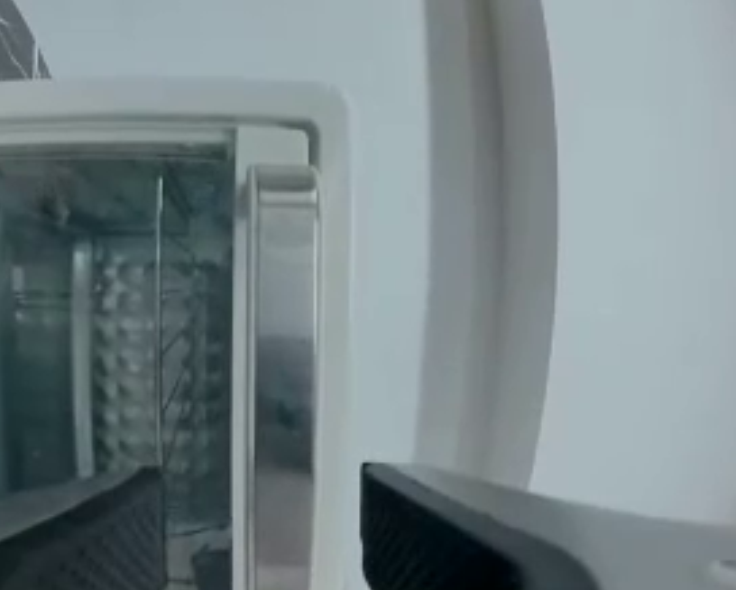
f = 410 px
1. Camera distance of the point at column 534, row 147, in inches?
29.0
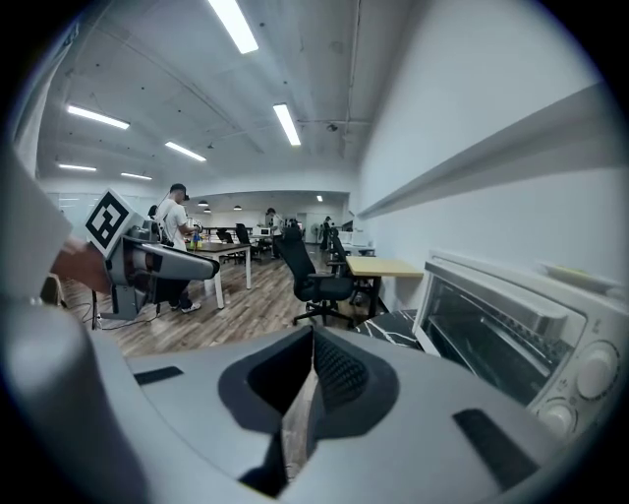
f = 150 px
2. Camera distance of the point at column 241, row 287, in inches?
92.8
